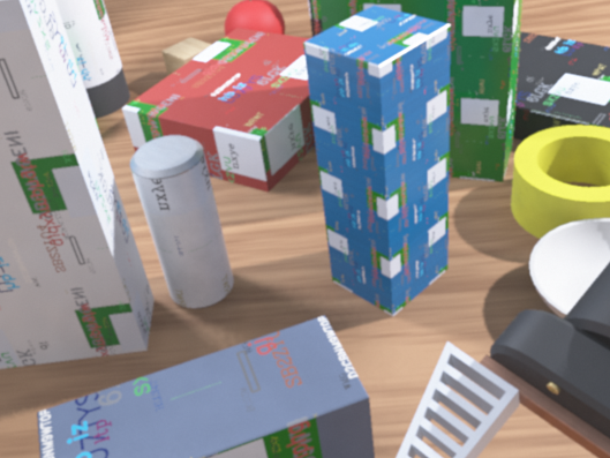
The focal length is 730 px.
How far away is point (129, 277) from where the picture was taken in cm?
53.4

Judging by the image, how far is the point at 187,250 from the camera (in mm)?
544

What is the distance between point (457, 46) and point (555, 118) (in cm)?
14.3

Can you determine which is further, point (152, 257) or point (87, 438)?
point (152, 257)

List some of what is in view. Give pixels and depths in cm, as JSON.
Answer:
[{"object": "box", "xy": [235, 107], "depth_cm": 71.7}, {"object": "can", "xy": [183, 219], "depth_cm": 52.7}]

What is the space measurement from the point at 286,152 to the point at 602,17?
0.478m

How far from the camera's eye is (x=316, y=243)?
2.079ft

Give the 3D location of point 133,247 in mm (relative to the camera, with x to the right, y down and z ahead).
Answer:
(-130, 14, 555)

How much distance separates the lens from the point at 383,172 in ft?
1.558

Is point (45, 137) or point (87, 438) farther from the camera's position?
point (45, 137)

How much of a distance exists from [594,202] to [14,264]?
1.395 ft

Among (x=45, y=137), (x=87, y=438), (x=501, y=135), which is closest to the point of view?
(x=87, y=438)

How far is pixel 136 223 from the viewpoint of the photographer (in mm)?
687

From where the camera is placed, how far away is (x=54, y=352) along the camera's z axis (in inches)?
21.69

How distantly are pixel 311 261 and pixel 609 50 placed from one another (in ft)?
1.348

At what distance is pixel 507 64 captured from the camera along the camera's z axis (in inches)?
23.59

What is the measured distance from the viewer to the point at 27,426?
513mm

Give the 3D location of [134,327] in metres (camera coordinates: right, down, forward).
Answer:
(-0.126, 0.072, 0.540)
